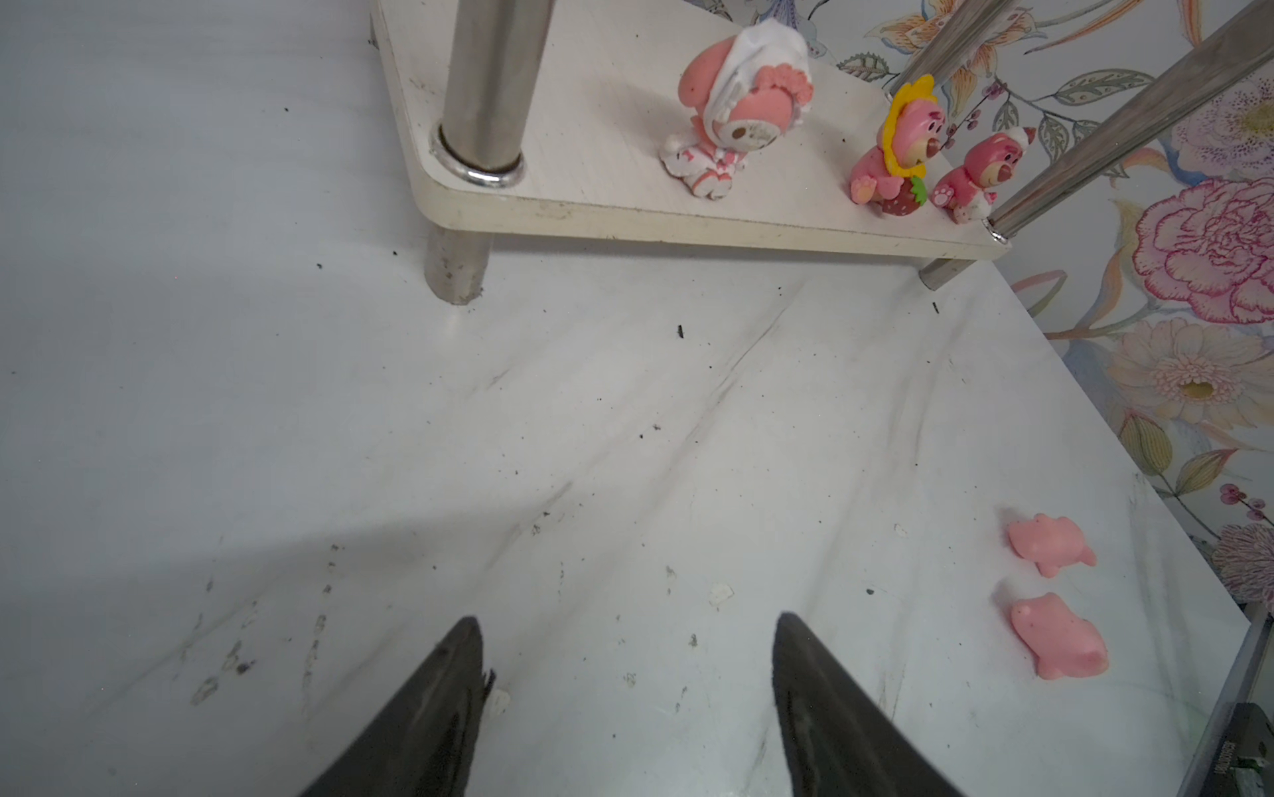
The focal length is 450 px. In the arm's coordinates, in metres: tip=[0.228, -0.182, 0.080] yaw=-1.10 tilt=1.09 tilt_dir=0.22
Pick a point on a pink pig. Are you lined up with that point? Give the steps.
Pink pig: at (1063, 640)
Where the gripper would land, going straight down: (531, 664)
Gap right in the picture ≈ 0.292 m
Gap up in the picture ≈ 0.013 m
Picture right, in the arm's axes = (cos(yaw), sin(yaw)) = (cos(-1.10), sin(-1.10)) = (0.454, -0.891)
Picture up, in the arm's axes = (-sin(yaw), cos(yaw)) = (0.891, 0.454)
Move = gap right × picture right + gap up × picture up = 0.292 × (0.454, -0.891) + 0.013 × (0.891, 0.454) = (0.144, -0.254) m
Target = tip + move = (0.228, -0.182) + (0.144, -0.254) = (0.372, -0.436) m
Distance to move = √(0.144² + (-0.254)²) = 0.292 m
Lined up (within 0.02 m)? 0.292 ≥ 0.02, so no
